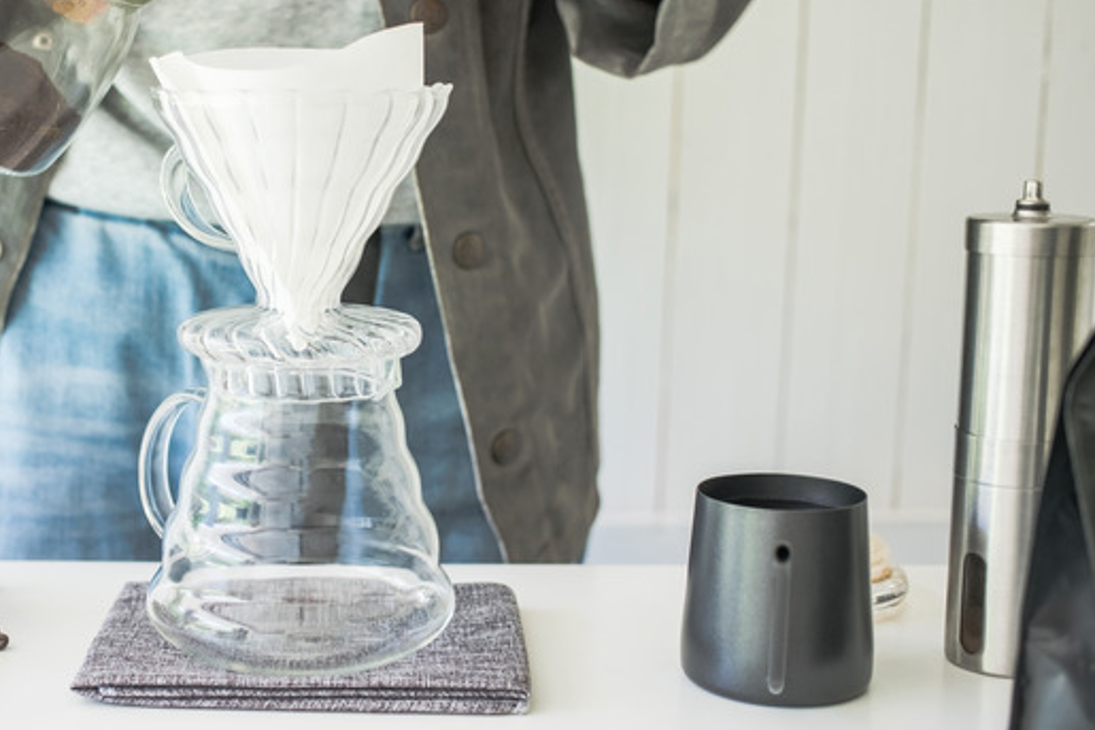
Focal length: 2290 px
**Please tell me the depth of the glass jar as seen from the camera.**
roughly 84.8 centimeters

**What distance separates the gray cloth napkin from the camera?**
roughly 84.3 centimeters

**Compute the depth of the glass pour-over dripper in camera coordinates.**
roughly 86.1 centimeters

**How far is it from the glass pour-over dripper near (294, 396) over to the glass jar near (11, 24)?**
roughly 17.4 centimeters

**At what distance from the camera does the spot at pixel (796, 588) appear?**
roughly 83.1 centimeters

